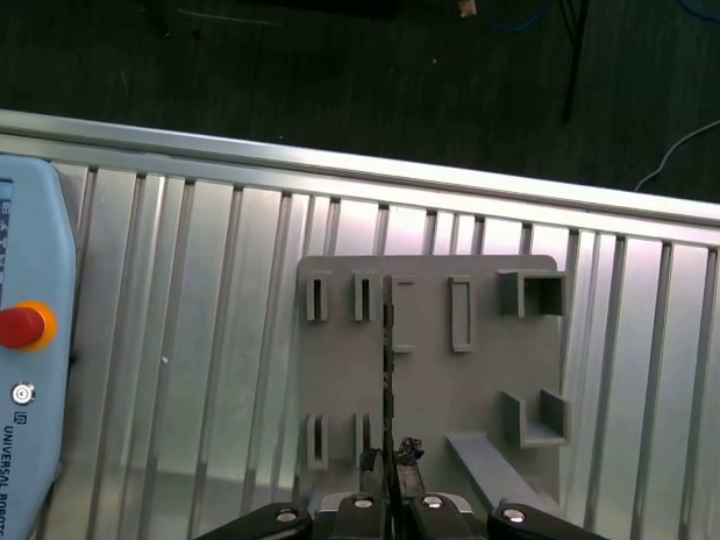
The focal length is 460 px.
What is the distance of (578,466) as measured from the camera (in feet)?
1.22

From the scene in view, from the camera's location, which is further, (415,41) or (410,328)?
(415,41)

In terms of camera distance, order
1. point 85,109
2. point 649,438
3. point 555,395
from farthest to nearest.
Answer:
point 85,109, point 649,438, point 555,395

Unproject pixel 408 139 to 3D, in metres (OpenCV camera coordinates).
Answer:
(0.125, -0.333, 1.177)

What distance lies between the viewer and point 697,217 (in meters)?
0.38

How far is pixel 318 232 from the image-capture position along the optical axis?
0.37 meters

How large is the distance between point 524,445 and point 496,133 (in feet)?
3.31

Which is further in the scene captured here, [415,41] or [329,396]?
[415,41]

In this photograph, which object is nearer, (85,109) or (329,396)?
(329,396)

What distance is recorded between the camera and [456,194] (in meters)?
0.38

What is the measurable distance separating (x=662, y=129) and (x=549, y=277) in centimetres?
116.0

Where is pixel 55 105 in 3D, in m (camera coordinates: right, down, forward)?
(-0.790, -0.427, 1.184)

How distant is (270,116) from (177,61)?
0.937 ft

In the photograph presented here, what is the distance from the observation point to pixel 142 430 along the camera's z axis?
361mm

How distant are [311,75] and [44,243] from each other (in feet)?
3.22

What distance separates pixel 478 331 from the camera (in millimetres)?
365

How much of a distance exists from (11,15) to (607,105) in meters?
1.57

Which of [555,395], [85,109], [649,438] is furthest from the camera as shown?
[85,109]

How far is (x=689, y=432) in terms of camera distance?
37.5 centimetres

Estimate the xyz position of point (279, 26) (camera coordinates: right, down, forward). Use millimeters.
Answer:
(-206, -628, 1185)

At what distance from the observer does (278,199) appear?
1.213 ft

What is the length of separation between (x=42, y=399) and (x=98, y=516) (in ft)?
0.35

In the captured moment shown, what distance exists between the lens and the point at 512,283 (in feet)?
1.12
